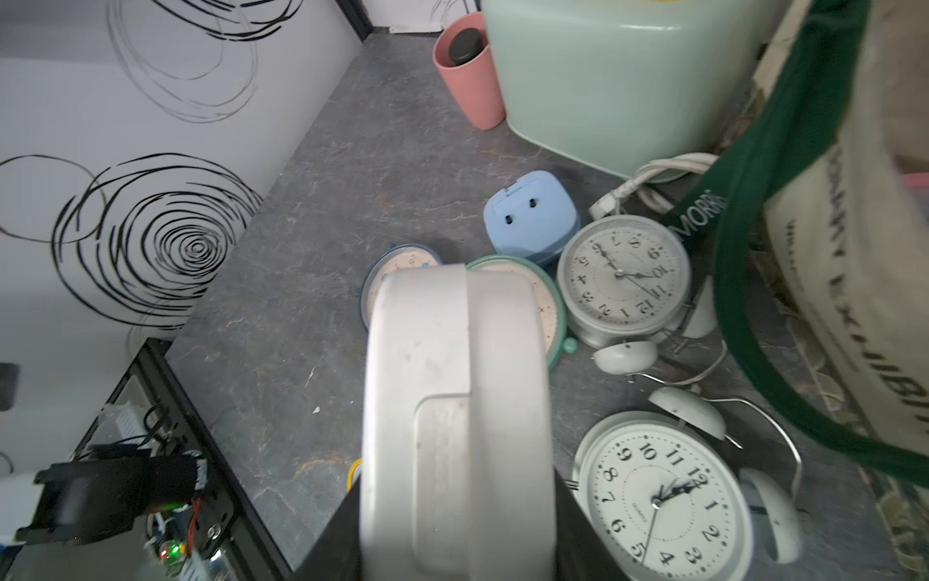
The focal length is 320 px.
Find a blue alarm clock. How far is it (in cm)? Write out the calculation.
Pixel: (530, 212)
Opposite edges: (493, 244), (570, 199)
Apparent size = sqrt((570 - 493)**2 + (244 - 199)**2) = 89 px
Actual size ~ 9.0 cm
Depth = focal length * actual size / apparent size = 320 * 9.0 / 89 = 32.4 cm
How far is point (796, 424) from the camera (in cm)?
16.7
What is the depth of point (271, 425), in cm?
44.4
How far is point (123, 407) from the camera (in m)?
0.560
